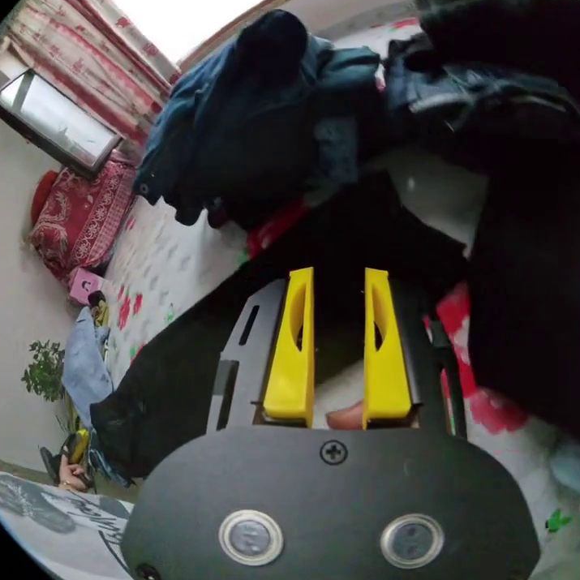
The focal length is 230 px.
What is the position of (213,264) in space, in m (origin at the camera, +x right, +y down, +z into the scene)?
(-0.166, -0.053, 0.484)

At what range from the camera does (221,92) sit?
0.647 feet

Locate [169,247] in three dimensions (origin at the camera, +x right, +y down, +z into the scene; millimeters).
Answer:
(-391, -130, 686)

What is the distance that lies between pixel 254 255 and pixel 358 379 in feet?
0.91

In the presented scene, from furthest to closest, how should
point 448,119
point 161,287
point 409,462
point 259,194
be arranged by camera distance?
point 161,287
point 259,194
point 448,119
point 409,462

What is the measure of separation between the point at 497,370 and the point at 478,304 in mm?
67

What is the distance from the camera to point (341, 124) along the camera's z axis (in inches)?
9.15

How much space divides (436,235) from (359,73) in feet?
0.75

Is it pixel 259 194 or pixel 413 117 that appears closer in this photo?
pixel 413 117

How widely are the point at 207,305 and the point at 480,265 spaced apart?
444mm

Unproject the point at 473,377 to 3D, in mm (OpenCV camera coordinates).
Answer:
(176, 91, 168)

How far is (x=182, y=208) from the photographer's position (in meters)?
0.45

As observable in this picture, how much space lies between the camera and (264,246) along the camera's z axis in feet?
1.34

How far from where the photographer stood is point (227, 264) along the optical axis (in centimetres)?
45.4

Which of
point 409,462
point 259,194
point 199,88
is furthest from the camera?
point 259,194

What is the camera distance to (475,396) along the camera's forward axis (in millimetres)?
161

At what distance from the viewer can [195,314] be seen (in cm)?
45.2

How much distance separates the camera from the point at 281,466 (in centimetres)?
4.5

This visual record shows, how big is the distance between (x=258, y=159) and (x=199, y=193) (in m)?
0.14

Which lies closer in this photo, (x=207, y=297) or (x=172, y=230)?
(x=207, y=297)

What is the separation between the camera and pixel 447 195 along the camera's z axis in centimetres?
24.2

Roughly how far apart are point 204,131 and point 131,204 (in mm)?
1844

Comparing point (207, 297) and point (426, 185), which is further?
point (207, 297)
